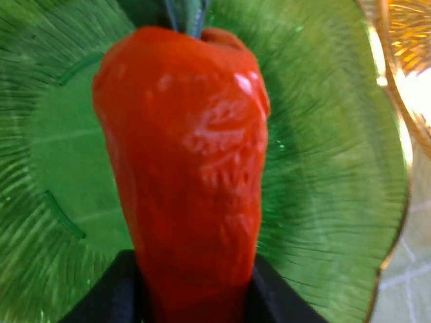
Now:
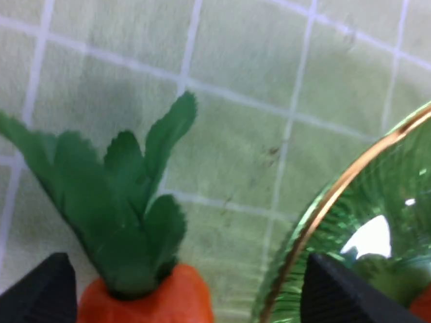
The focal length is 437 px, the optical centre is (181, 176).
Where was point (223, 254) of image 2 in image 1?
out of view
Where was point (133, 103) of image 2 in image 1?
out of view
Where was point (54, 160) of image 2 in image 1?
out of view
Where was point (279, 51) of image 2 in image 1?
out of view
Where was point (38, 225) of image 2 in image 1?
out of view
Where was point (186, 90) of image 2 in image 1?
out of view
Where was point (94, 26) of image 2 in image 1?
out of view
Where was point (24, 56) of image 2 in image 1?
out of view
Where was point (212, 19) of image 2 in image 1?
out of view
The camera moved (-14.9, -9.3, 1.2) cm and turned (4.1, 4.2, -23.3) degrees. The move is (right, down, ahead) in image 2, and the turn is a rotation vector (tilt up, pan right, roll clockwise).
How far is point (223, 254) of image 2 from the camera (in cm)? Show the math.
Match in image 1: out of view, so can't triangulate
Depth by eye ≈ 16.5 cm
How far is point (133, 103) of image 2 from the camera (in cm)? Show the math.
Match in image 1: out of view, so can't triangulate
Depth by eye ≈ 15.1 cm
